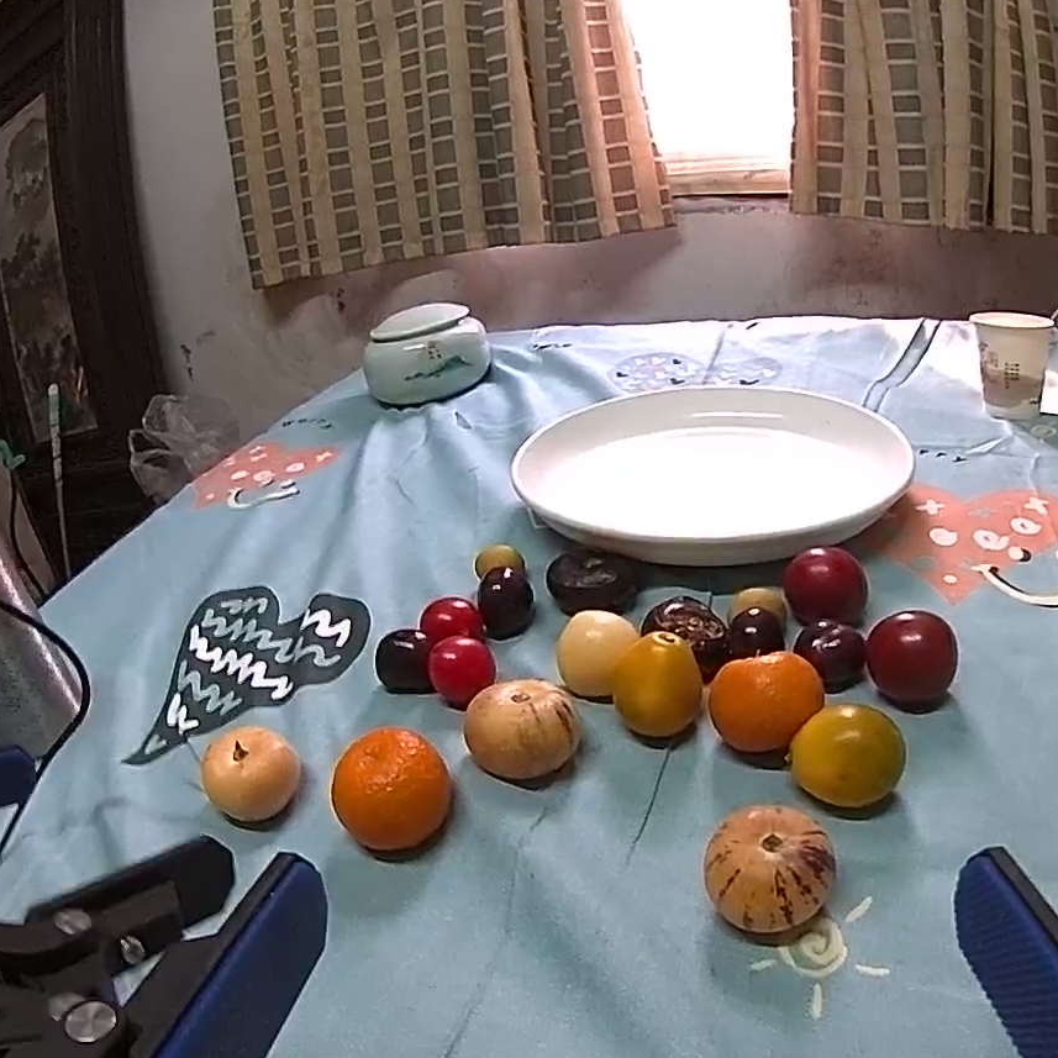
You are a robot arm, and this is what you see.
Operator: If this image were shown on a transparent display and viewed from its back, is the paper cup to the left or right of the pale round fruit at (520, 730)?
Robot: Left.
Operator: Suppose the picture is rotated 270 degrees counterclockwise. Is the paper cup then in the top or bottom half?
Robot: Bottom.
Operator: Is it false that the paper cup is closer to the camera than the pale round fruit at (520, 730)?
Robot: Yes.
